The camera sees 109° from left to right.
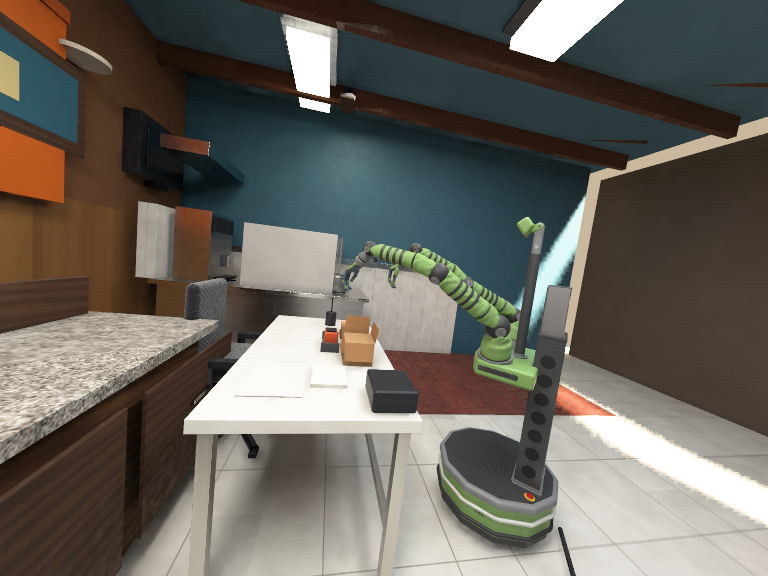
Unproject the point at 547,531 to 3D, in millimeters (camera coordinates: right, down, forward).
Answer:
(802, 1195, 1347)

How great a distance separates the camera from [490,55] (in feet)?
7.516

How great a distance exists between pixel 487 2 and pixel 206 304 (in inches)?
112.19

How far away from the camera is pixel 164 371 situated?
127.7 centimetres

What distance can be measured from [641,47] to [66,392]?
3933 mm

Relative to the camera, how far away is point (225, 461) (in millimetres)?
1668

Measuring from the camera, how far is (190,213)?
2744 mm

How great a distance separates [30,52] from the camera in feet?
5.237

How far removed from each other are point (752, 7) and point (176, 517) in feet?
14.790

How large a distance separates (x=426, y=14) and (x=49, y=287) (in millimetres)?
2948

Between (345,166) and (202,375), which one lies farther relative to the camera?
(345,166)

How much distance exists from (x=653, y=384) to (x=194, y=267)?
6.032 m

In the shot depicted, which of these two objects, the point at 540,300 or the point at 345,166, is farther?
the point at 540,300

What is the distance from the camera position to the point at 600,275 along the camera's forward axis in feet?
15.673

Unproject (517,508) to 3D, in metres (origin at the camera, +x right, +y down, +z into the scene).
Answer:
(0.624, 1.031, 1.284)

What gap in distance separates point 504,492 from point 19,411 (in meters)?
1.773

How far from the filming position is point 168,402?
3.864ft

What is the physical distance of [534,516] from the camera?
1.303 meters

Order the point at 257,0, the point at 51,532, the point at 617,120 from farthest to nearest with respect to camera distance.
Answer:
the point at 617,120
the point at 257,0
the point at 51,532

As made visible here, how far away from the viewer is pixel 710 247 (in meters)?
3.423

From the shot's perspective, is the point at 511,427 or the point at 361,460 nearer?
the point at 361,460

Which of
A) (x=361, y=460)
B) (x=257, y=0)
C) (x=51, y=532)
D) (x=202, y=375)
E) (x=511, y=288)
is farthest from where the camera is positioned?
(x=511, y=288)

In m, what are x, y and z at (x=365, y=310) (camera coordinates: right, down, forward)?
(-0.272, 0.331, 4.033)
